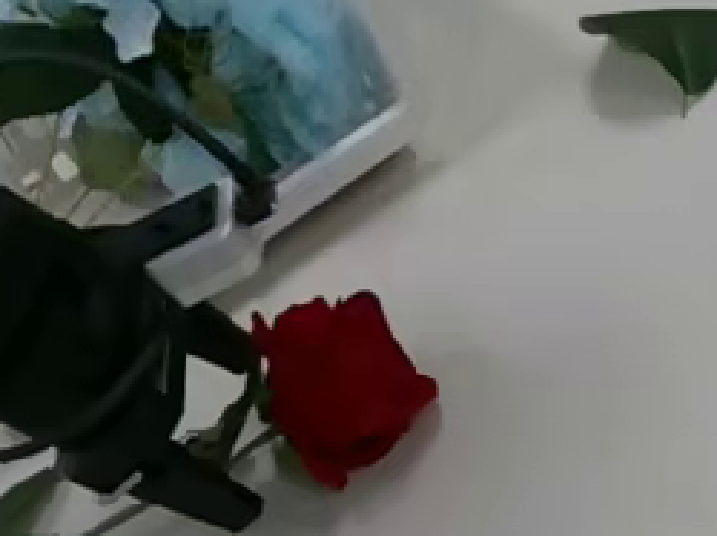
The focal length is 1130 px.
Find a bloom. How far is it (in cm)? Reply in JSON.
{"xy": [342, 385], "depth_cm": 49.5}
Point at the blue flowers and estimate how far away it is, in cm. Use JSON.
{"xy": [156, 4], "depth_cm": 65.0}
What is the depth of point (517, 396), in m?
0.50
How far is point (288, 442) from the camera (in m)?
0.51
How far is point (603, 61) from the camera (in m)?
0.65
